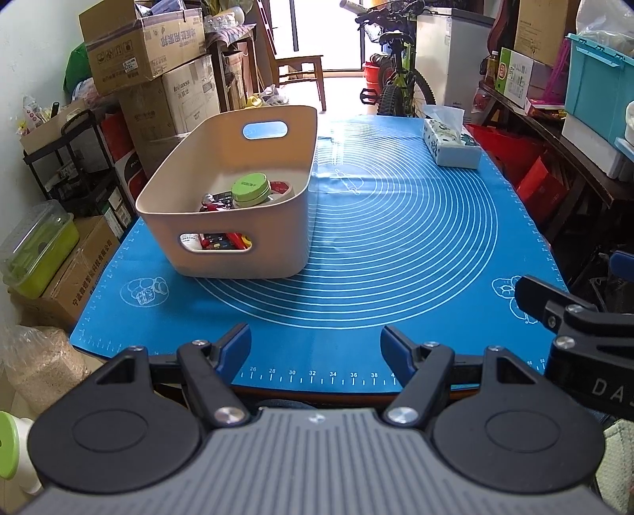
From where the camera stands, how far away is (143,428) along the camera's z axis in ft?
0.157

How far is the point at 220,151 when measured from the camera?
504 mm

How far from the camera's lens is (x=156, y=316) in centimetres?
32.4

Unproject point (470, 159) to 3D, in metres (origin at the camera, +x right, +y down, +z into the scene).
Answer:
(0.297, -0.197, 0.504)

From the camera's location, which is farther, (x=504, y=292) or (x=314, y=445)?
(x=504, y=292)

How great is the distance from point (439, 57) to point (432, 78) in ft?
0.572

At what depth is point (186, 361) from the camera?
0.083 meters

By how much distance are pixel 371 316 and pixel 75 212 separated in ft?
3.894

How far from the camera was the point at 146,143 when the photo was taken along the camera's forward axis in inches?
39.14

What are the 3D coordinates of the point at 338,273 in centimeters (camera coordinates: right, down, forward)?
(2.3, 1.7, 35.9)

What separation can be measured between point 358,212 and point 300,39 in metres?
3.158

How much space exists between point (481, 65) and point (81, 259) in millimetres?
1976

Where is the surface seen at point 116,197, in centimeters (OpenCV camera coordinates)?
(-85.6, -26.1, 101.9)

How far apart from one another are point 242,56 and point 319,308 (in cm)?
183.3

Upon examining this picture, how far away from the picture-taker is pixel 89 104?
77.2 cm

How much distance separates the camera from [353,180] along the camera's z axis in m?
0.497

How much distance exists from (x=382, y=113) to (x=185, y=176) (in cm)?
61.0

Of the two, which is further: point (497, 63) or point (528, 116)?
point (497, 63)

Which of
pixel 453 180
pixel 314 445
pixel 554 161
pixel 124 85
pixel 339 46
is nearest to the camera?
pixel 314 445

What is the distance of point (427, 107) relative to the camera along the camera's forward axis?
1.758 ft

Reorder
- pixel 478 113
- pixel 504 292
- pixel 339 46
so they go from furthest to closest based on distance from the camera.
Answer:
pixel 339 46, pixel 478 113, pixel 504 292

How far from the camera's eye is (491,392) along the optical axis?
60 millimetres

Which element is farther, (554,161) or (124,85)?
(554,161)
